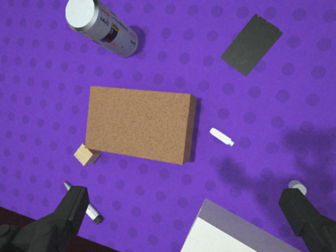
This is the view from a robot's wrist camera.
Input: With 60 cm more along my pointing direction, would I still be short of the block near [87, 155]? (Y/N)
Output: N
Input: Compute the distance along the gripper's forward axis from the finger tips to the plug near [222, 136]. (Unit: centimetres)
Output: 24.2
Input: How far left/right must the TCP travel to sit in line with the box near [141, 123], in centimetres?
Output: 4.9 left
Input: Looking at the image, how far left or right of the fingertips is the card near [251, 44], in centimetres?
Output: 12.7 right
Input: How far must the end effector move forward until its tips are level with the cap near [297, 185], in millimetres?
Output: 166
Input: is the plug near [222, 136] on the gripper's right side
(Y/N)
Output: Y
